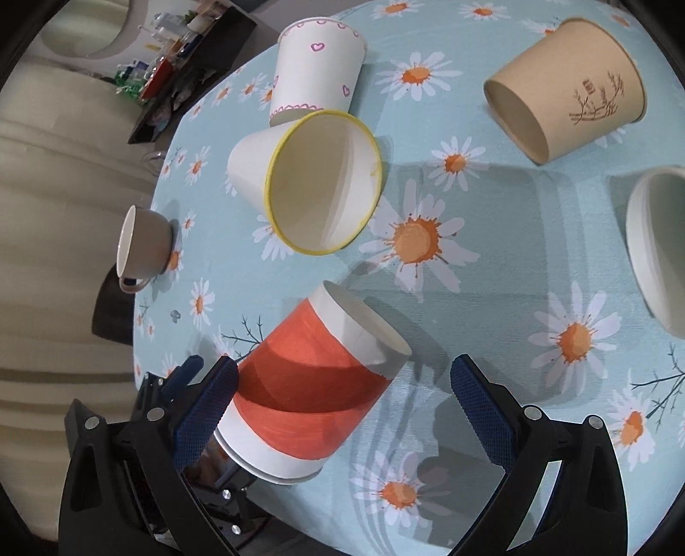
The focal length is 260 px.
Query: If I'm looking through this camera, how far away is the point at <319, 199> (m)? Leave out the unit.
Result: 0.140
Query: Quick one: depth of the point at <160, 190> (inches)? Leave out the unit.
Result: 15.4
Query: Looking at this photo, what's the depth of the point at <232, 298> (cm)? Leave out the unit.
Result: 21.7
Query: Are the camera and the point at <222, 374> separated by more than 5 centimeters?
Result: Yep.
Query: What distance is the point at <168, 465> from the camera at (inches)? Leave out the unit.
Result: 1.7
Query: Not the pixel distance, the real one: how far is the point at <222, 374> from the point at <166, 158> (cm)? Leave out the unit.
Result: 55.0
